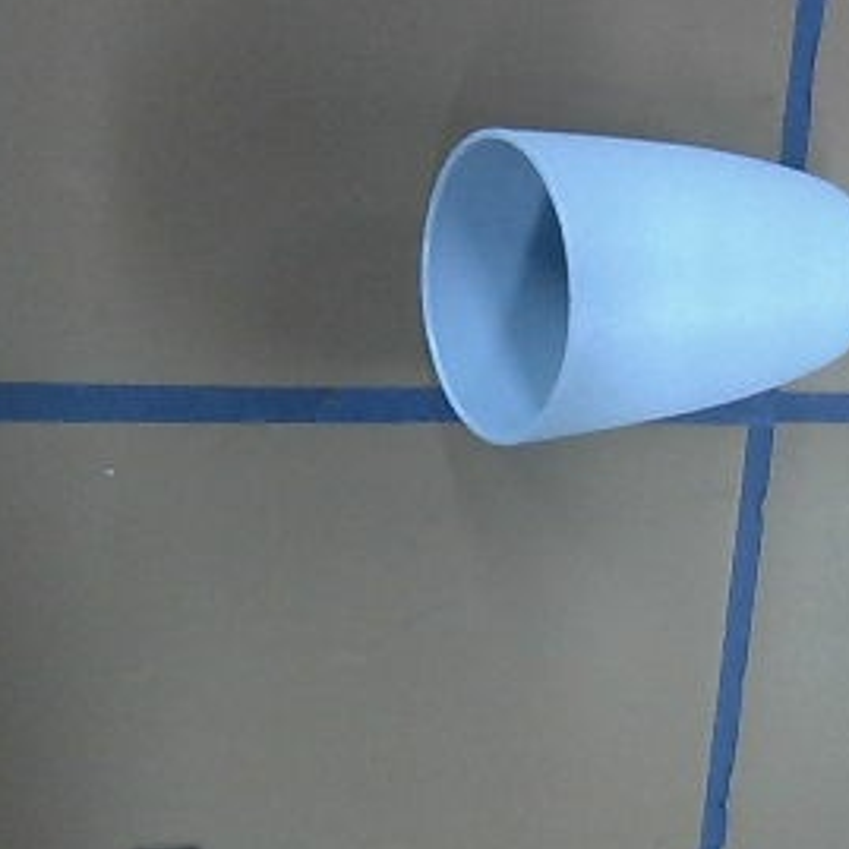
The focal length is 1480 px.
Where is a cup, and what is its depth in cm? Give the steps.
Location: (613, 279)
Edges: (648, 143), (648, 418)
Apparent size = 418 - 143 = 275 px
Real size ~ 6.8 cm
Distance from the camera = focal length * real size / apparent size = 1480 * 6.8 / 275 = 36.6 cm
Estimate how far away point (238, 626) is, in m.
0.404
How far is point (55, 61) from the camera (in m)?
0.354
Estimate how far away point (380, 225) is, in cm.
39.7
